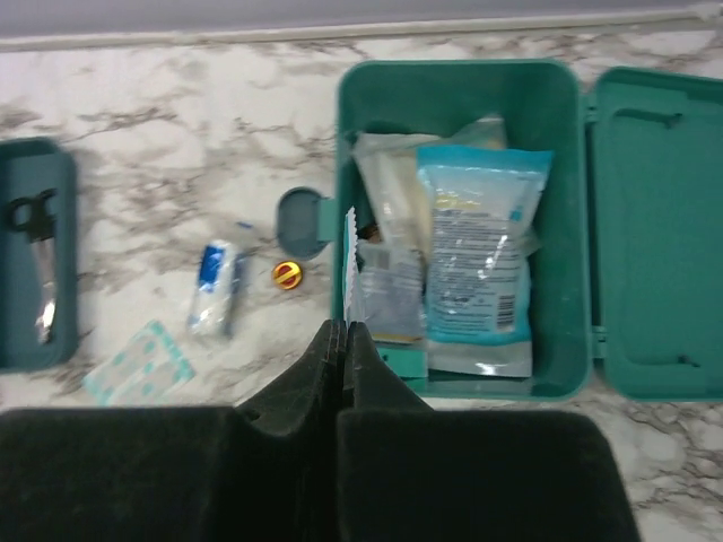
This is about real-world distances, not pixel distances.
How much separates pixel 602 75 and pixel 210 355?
14.89 inches

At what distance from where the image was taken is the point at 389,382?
0.299ft

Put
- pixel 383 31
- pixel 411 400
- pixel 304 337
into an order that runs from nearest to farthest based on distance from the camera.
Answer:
pixel 411 400, pixel 304 337, pixel 383 31

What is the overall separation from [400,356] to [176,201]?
26.1 centimetres

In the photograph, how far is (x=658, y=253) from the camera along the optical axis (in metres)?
0.303

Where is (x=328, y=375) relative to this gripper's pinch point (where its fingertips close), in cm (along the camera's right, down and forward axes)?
(-0.2, 0.2, -5.3)

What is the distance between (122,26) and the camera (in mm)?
442

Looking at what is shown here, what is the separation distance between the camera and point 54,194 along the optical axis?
424mm

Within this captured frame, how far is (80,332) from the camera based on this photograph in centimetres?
41.1

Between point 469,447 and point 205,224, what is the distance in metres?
0.420

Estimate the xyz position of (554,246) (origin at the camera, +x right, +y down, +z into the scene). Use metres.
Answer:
(0.137, -0.020, 0.319)

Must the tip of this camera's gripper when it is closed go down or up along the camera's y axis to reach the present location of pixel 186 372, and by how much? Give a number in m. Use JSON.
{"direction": "down", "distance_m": 0.069}

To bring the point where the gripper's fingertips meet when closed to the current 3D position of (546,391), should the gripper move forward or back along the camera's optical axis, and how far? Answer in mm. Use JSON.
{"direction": "forward", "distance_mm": 129}

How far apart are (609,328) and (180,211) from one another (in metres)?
0.370

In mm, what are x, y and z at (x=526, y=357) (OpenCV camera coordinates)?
(123, 63, 334)

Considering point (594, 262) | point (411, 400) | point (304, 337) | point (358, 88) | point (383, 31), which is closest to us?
point (411, 400)

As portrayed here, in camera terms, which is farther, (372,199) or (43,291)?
(43,291)

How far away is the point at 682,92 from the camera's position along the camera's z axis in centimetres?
30.8

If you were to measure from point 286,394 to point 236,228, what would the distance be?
0.352 m

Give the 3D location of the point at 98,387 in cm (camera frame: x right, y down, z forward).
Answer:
(-24.5, 10.5, 40.4)

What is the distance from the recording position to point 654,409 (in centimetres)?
37.2

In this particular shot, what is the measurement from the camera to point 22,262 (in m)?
0.421

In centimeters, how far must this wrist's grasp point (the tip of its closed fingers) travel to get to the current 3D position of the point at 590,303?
18.2

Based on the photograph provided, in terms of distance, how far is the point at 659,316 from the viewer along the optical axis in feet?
0.977

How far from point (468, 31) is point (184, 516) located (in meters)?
0.480

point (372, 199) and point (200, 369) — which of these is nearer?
point (372, 199)

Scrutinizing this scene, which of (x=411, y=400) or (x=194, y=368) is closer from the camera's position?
(x=411, y=400)
